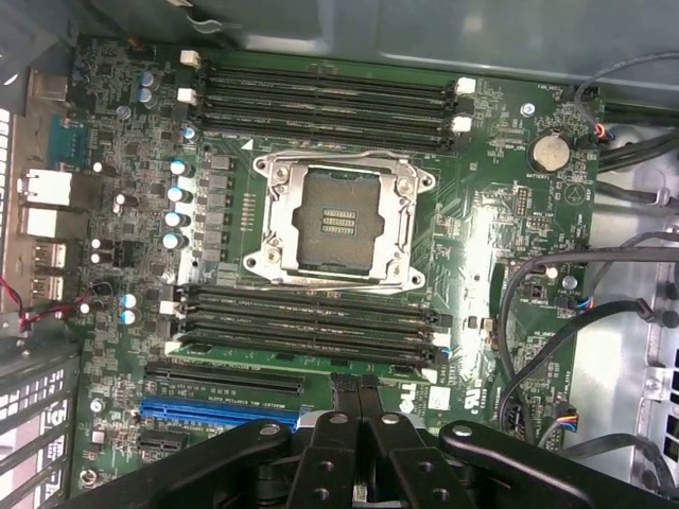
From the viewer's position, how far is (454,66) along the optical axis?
0.229 m

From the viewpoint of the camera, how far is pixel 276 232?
0.233m

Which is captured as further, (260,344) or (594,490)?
(260,344)

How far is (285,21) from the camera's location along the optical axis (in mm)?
208

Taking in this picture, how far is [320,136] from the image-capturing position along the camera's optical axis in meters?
0.235

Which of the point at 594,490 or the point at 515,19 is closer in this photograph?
the point at 594,490

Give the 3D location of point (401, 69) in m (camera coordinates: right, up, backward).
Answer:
(0.035, 0.106, -0.232)

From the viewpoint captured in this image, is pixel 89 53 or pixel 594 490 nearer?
pixel 594 490

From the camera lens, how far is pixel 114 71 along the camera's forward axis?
0.780ft

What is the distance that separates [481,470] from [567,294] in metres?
0.175

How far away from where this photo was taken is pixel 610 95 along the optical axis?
239 mm

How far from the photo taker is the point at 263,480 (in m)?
0.092

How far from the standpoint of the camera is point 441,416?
0.241 m

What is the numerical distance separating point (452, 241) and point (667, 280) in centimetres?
13.7

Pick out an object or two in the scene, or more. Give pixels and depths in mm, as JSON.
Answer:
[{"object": "empty processor socket", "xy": [337, 224], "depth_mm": 235}, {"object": "motherboard", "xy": [510, 228], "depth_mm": 237}]

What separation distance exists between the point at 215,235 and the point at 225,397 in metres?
0.094

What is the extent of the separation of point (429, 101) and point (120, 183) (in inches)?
7.17

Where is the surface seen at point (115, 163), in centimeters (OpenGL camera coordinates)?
(-12.9, 5.5, -23.9)
